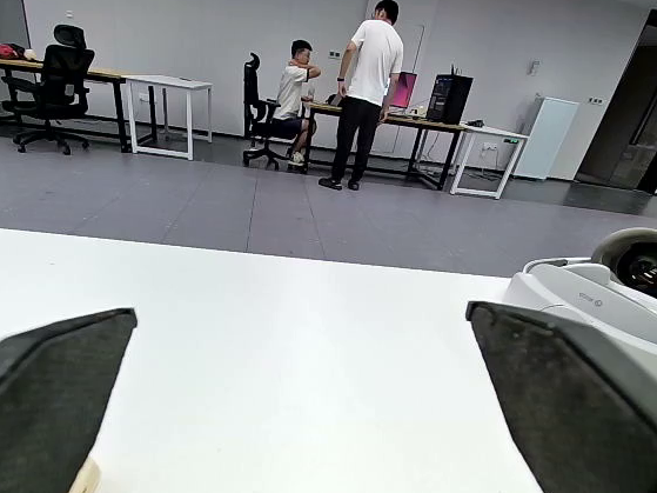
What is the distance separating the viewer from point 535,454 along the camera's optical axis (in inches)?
2.81

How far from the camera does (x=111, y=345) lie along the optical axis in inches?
3.31

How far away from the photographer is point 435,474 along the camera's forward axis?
0.21 metres

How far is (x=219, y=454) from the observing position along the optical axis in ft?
0.65

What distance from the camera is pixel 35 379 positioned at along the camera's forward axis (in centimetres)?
5.8

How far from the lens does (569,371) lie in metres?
0.06

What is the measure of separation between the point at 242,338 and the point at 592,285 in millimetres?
311

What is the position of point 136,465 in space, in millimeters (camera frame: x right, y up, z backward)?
(-105, -120, -183)

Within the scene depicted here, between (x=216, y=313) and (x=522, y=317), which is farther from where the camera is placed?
(x=216, y=313)

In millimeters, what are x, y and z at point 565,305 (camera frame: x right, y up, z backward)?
(202, -51, -310)

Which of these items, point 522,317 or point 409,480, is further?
point 409,480

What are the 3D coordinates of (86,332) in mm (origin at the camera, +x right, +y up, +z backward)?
(-53, -19, -74)

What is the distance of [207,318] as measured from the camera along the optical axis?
0.996 feet

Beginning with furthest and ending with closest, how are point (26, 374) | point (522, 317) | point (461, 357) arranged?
point (461, 357), point (522, 317), point (26, 374)

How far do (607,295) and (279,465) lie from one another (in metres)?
0.31

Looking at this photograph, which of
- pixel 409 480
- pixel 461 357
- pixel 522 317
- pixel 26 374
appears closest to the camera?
pixel 26 374

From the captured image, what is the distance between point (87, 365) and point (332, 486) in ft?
0.56

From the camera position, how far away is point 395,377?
0.905 ft

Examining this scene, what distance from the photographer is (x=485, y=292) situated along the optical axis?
1.368 feet

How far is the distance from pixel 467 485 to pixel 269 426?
124 mm

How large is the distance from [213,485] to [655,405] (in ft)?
0.66

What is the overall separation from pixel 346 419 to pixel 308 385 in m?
0.04

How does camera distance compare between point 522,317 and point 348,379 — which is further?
point 348,379
